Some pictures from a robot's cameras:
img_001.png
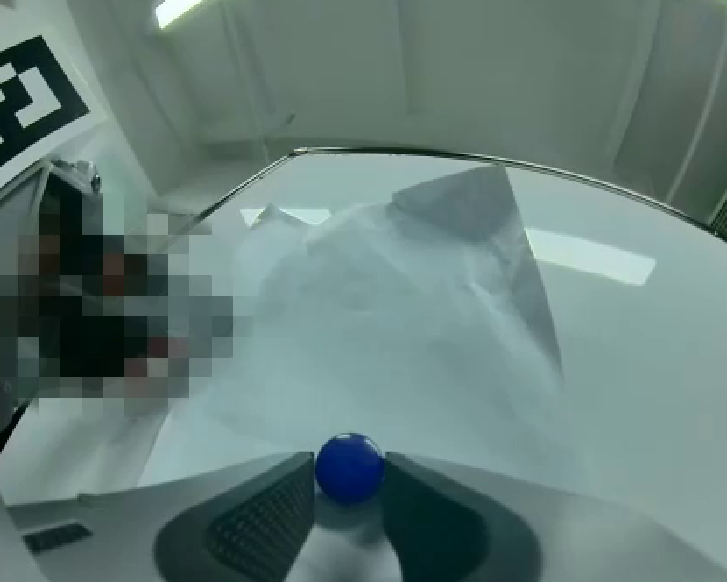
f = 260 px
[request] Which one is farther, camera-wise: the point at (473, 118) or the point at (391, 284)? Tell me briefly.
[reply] That's the point at (473, 118).
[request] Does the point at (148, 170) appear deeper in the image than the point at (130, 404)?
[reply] Yes
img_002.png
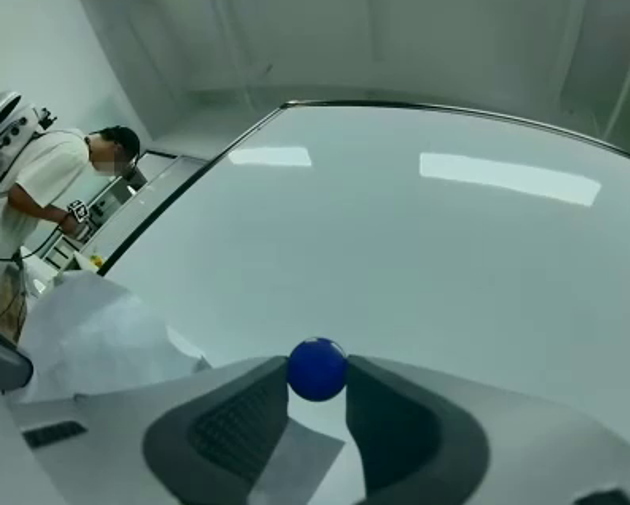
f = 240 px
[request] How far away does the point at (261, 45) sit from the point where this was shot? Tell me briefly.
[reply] Maybe 175.9 cm.
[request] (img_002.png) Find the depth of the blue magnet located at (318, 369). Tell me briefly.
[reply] 10.5 cm from the camera.
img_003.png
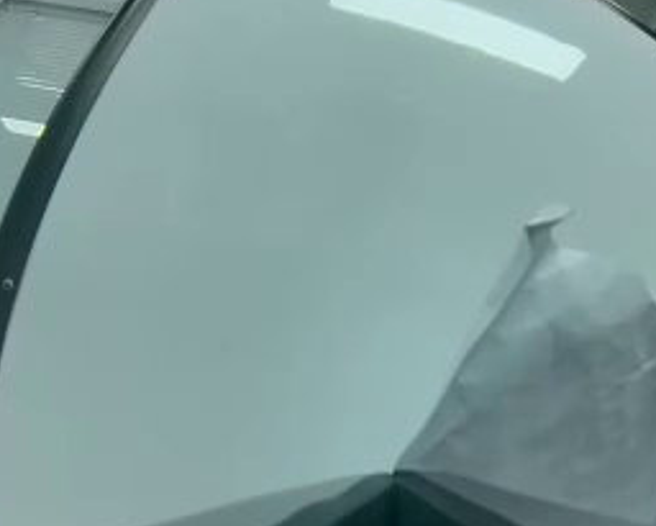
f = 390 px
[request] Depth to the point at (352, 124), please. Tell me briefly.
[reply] I'd say 20.3 cm.
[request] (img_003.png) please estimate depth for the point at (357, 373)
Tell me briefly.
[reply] It's 16.3 cm away.
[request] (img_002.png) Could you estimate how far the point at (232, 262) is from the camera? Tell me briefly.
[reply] Roughly 19.5 cm from the viewpoint.
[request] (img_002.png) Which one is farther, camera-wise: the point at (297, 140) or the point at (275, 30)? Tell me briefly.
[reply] The farther one is the point at (275, 30).
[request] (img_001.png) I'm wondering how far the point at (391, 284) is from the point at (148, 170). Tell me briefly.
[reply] About 348.1 cm apart.
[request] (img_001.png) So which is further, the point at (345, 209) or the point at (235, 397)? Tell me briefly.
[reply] It's the point at (345, 209).
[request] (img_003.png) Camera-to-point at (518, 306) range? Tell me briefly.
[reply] It's about 18.7 cm away.
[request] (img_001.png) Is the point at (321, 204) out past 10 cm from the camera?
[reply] Yes
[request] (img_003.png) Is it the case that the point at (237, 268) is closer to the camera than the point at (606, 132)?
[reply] Yes
